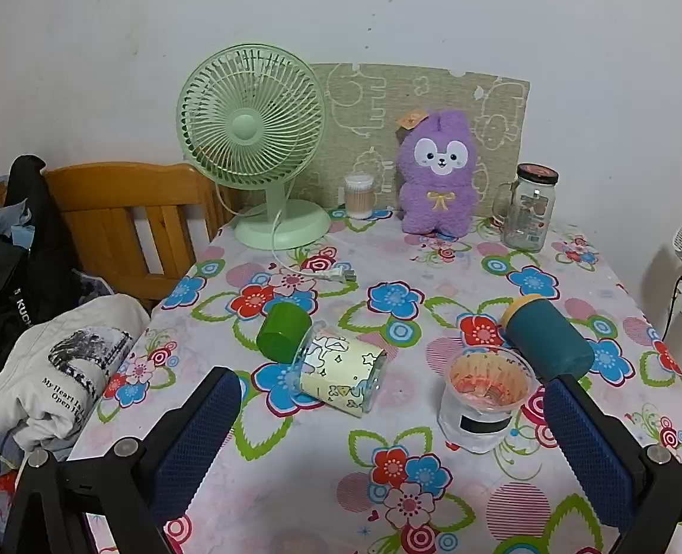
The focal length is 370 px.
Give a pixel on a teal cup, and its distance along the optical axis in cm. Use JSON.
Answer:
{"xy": [547, 338], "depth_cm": 33.2}

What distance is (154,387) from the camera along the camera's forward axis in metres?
0.35

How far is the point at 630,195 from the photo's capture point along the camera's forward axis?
0.61 m

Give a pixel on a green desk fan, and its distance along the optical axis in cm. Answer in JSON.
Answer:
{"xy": [255, 149], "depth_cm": 46.4}

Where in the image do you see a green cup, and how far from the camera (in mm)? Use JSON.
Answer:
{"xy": [282, 330], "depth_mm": 365}

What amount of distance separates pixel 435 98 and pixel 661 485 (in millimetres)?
661

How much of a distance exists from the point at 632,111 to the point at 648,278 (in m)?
0.46

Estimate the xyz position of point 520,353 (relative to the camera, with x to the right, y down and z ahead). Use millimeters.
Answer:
(204, 90, 376)

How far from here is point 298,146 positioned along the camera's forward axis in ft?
1.58

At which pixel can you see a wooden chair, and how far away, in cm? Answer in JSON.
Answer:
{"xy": [101, 233], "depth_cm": 79.7}

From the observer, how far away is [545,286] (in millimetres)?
482

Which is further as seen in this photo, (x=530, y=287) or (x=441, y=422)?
(x=530, y=287)

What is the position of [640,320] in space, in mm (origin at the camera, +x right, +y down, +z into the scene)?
(437, 69, 400)

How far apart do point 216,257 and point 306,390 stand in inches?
13.30

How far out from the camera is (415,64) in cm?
55.4

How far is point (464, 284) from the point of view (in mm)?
496

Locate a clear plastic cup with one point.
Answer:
(484, 397)

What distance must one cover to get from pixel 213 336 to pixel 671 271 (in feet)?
3.52

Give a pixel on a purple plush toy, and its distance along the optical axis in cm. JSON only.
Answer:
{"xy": [436, 173], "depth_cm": 56.7}

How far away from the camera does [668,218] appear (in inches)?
24.01

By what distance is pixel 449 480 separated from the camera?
0.865 feet

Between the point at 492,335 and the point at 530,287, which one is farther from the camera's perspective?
the point at 530,287

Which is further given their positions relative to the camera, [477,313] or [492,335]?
[477,313]
